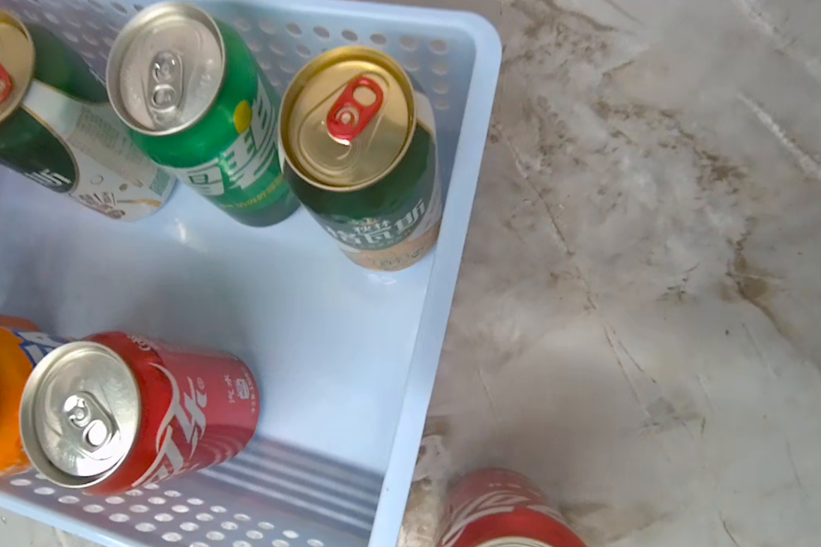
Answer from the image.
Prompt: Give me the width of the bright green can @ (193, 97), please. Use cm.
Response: 6.1 centimetres

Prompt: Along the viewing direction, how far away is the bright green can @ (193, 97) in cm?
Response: 20.8 centimetres

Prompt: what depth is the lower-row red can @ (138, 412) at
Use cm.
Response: 19.7 centimetres

